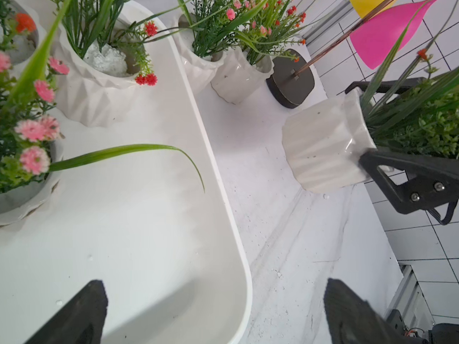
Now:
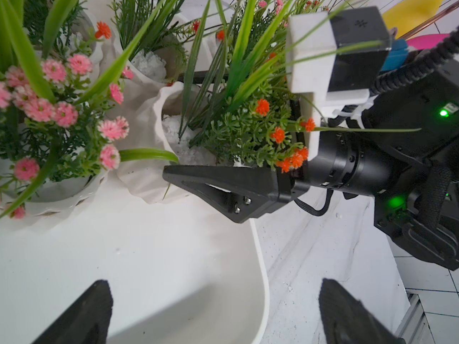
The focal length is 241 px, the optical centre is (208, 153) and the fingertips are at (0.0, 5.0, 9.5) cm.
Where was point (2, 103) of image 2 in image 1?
out of view
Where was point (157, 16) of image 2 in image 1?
[101, 4]
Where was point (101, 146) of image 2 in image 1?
[23, 149]
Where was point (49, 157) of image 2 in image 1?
out of view
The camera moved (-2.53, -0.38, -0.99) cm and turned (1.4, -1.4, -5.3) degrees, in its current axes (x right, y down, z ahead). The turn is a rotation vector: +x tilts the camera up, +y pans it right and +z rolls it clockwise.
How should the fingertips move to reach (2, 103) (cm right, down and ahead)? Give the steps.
In image 1: out of view, so can't triangulate
Estimated depth: about 9.5 cm
Right of the camera = (x - centre x) * depth / focal length = (2 - 208) * 9.5 / 241 = -8.1 cm
Down from the camera = (y - centre y) * depth / focal length = (103 - 153) * 9.5 / 241 = -2.0 cm
Offset = (right, down, depth) - fingertips = (-8.1, -2.0, 9.5) - (0.0, 5.0, 9.5) = (-8.1, -7.0, 0.0) cm
Between the fingers? no
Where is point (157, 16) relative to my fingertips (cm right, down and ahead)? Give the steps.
In image 1: (101, 4)
Lens distortion: small
Corrected for the turn = (101, 4) rotated by (-1.4, 1.4, 5.3) degrees = (123, 5)
Shift in x = 123 - 157 = -34 px
Pixels from centre = 123 - 208 = -85 px
Depth = (focal length * move right - pixels from centre * move ahead) / shift = (241 * (-2.53) - (-85) * (-0.99)) / (-34) = (-609.73 - 84.15) / (-34) = -693.88 / (-34) = 20.4 cm
Right of the camera: about -4.4 cm
Down from the camera: about -10.9 cm
Offset = (right, down, depth) - fingertips = (-4.4, -10.9, 20.4) - (0.0, 5.0, 9.5) = (-4.4, -15.9, 10.9) cm
Between the fingers? no
